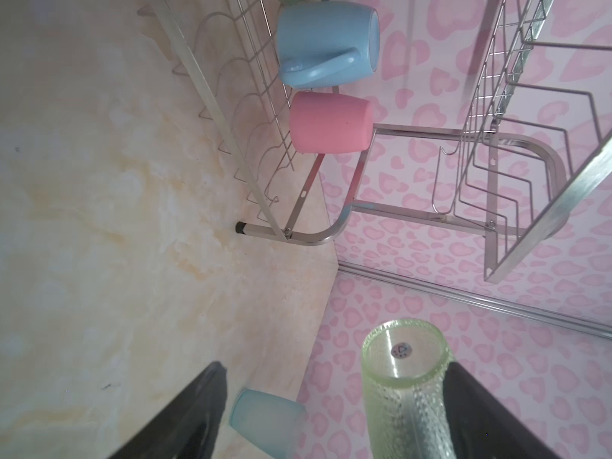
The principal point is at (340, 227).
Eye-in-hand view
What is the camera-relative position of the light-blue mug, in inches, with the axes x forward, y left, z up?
(10.7, 0.2, 7.4)
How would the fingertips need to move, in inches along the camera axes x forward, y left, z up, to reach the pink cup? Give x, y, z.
(9.6, 0.0, 7.1)
